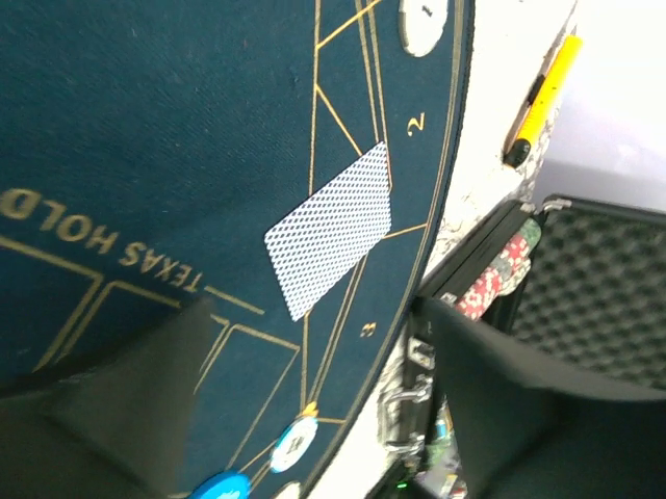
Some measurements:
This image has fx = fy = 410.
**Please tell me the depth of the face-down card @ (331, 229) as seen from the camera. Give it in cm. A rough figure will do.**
21 centimeters

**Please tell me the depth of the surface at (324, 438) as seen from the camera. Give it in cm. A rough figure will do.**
31 centimeters

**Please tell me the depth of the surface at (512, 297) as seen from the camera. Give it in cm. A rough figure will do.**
52 centimeters

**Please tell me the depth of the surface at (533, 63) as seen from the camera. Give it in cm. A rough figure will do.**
35 centimeters

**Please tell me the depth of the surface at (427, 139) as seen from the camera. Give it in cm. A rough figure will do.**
25 centimeters

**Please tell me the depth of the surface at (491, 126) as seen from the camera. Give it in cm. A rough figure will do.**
33 centimeters

